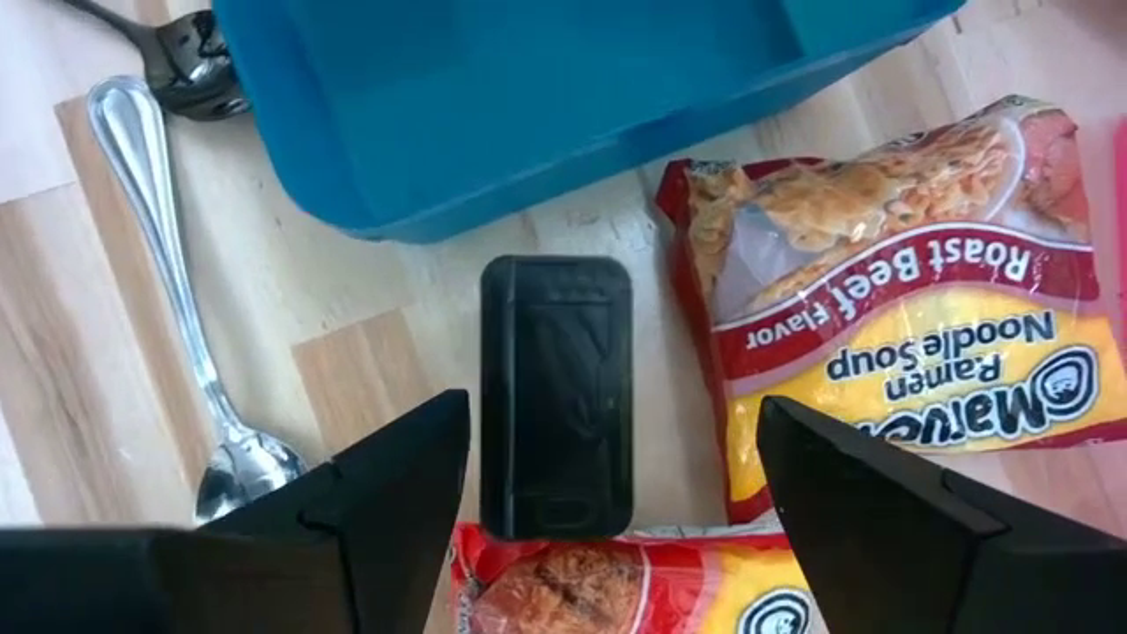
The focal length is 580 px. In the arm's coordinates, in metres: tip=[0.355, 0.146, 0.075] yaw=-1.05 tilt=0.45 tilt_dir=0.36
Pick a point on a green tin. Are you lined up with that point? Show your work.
Green tin: at (555, 395)
Where the gripper would land: (618, 417)
Offset right in the picture: about -0.012 m
Offset up in the picture: about 0.005 m
Picture right, in the arm's axes = (cos(yaw), sin(yaw)) = (cos(-1.05), sin(-1.05)) = (0.498, -0.867)
Picture up, in the arm's axes = (-sin(yaw), cos(yaw)) = (0.867, 0.498)
Move = offset right * picture right + offset up * picture up = -0.012 * (0.498, -0.867) + 0.005 * (0.867, 0.498) = (-0.002, 0.013) m
Target = tip + move = (0.355, 0.146) + (-0.002, 0.013) = (0.353, 0.159) m
Length of the move = sqrt((-0.002)^2 + 0.013^2) = 0.013 m
Lined up (within 0.02 m)? 0.013 < 0.02, so yes
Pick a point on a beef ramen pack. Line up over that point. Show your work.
Beef ramen pack: at (916, 280)
Where the gripper would land: (618, 417)
Offset right in the picture: about 0.092 m
Offset up in the picture: about 0.034 m
Picture right, in the arm's axes = (cos(yaw), sin(yaw)) = (cos(-1.05), sin(-1.05)) = (0.498, -0.867)
Picture up, in the arm's axes = (-sin(yaw), cos(yaw)) = (0.867, 0.498)
Move = offset right * picture right + offset up * picture up = 0.092 * (0.498, -0.867) + 0.034 * (0.867, 0.498) = (0.075, -0.063) m
Target = tip + move = (0.355, 0.146) + (0.075, -0.063) = (0.430, 0.083) m
Length of the move = sqrt(0.075^2 + (-0.063)^2) = 0.098 m
Lined up to begin with (within 0.02 m)? 0.098 >= 0.02, so no
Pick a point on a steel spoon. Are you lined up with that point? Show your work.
Steel spoon: at (184, 316)
Where the gripper would land: (618, 417)
Offset right in the picture: about -0.127 m
Offset up in the picture: about 0.027 m
Picture right, in the arm's axes = (cos(yaw), sin(yaw)) = (cos(-1.05), sin(-1.05)) = (0.498, -0.867)
Picture up, in the arm's axes = (-sin(yaw), cos(yaw)) = (0.867, 0.498)
Move = offset right * picture right + offset up * picture up = -0.127 * (0.498, -0.867) + 0.027 * (0.867, 0.498) = (-0.040, 0.124) m
Target = tip + move = (0.355, 0.146) + (-0.040, 0.124) = (0.315, 0.270) m
Length of the move = sqrt((-0.040)^2 + 0.124^2) = 0.130 m
Lined up (within 0.02 m)? 0.130 >= 0.02, so no
